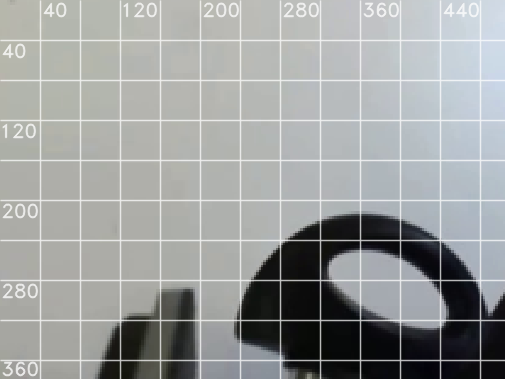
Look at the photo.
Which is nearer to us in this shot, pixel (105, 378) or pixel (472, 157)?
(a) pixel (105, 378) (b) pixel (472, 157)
a
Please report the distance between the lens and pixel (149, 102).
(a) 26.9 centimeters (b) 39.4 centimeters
b
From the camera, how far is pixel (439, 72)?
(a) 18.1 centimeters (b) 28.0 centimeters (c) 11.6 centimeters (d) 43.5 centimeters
d
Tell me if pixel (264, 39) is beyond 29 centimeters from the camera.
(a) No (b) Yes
b
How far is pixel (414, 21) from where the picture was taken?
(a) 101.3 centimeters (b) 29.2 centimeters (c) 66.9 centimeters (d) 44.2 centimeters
d
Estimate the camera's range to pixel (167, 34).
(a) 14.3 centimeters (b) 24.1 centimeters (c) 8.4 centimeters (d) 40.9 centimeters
d
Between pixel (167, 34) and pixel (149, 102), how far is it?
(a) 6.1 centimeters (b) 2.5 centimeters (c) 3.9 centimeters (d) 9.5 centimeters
c
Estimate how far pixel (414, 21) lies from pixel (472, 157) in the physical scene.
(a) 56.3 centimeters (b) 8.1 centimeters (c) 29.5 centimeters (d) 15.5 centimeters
b
